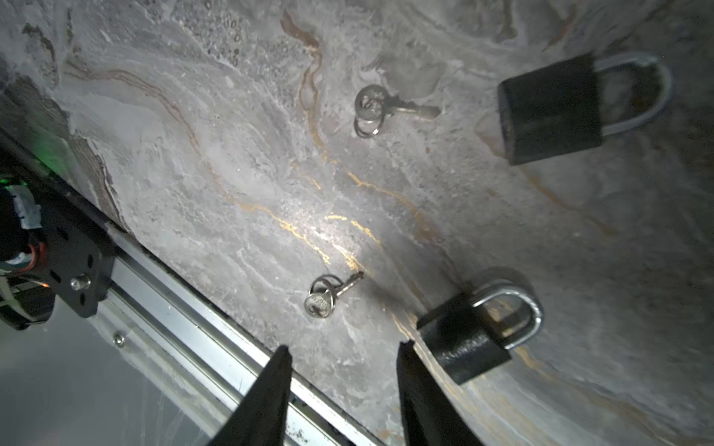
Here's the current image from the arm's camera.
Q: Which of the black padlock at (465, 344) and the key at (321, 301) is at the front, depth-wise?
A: The black padlock is closer to the camera.
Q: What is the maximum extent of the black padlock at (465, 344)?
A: I'd put the black padlock at (465, 344) at 50 mm.
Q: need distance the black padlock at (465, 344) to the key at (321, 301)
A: My estimate is 74 mm.
